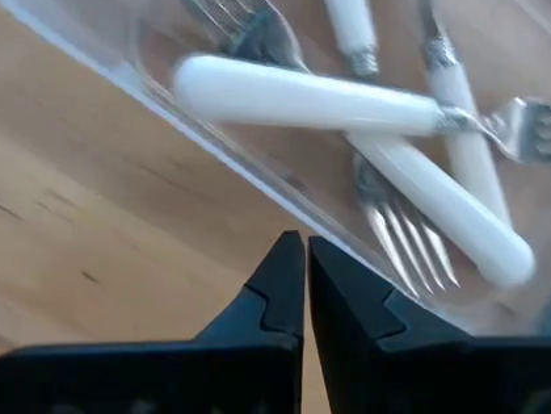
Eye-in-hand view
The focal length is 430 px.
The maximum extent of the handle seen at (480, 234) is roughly eight centimetres.
